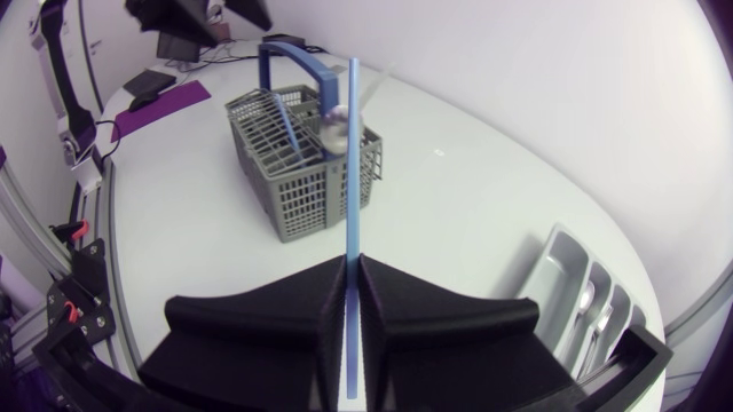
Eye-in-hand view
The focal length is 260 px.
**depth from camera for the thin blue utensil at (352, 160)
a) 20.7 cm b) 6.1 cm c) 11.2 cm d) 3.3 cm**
c)

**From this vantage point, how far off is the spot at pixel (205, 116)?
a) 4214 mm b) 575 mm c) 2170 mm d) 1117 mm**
b)

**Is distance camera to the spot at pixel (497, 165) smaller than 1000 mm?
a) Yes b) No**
a)

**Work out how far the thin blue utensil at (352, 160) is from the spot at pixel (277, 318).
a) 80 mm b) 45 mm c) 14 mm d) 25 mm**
a)

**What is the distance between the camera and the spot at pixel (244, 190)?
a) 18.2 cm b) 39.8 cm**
b)

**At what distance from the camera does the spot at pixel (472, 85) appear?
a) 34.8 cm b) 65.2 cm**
b)

